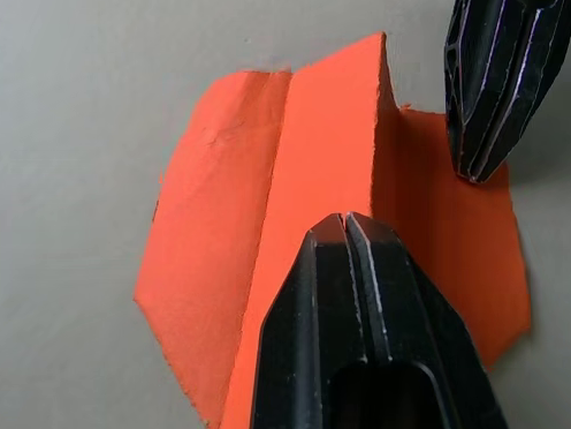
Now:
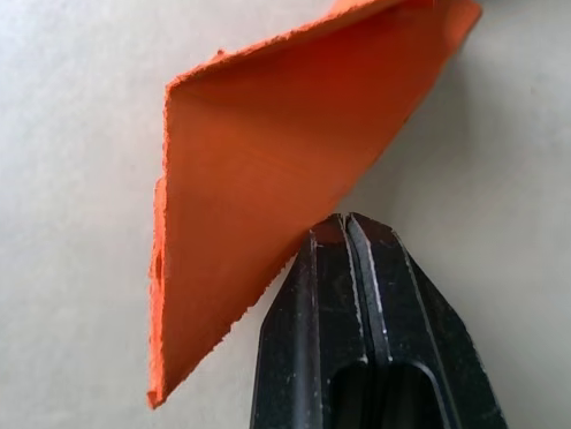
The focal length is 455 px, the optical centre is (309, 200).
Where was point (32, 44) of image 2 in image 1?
[121, 203]
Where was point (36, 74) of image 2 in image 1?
[126, 234]
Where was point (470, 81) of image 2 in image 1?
[527, 228]
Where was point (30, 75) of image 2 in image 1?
[120, 235]
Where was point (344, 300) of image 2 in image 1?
on the gripper
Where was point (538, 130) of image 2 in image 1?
out of view
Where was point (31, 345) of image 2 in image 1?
out of view
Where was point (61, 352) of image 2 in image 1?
out of view
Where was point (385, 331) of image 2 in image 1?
on the gripper
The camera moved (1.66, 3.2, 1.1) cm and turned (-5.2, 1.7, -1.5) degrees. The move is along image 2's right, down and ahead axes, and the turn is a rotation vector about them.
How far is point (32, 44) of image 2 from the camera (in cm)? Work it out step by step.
Same point in image 1: (121, 203)
Lens distortion: small
Corrected for the turn = (121, 203) rotated by (5.2, -1.7, 1.5) degrees = (105, 156)
Parallax in y = 156 − 44 = 112 px
Pixels from centre = 156 − 200 = -44 px
Depth = (focal length × move down − pixels from centre × move ahead) ÷ parallax = (455 × 3.2 − (-44) × 1.1) ÷ 112 = (1456 − (-48.4)) ÷ 112 = 1504.4 ÷ 112 = 13.4 cm
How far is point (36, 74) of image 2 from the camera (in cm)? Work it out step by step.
Same point in image 1: (126, 234)
Lens distortion: small
Corrected for the turn = (126, 234) rotated by (5.2, -1.7, 1.5) degrees = (110, 188)
Parallax in y = 188 − 74 = 114 px
Pixels from centre = 188 − 200 = -12 px
Depth = (focal length × move down − pixels from centre × move ahead) ÷ parallax = (455 × 3.2 − (-12) × 1.1) ÷ 114 = (1456 − (-13.2)) ÷ 114 = 1469.2 ÷ 114 = 12.9 cm
